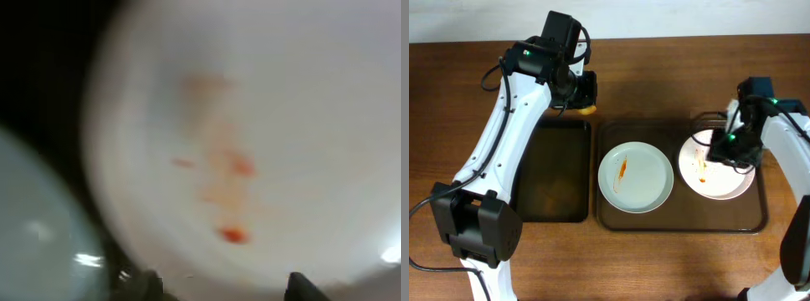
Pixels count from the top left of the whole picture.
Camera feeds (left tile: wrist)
From the fingertips, the distance to the sauce-spotted plate located at (301,145) comes to eight centimetres.
